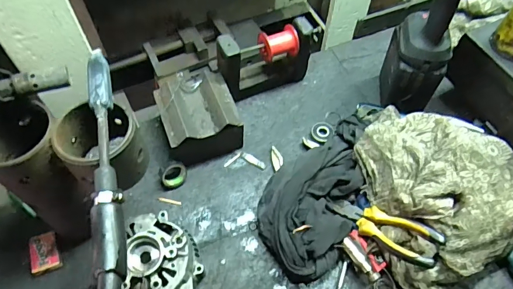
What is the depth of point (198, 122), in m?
0.603
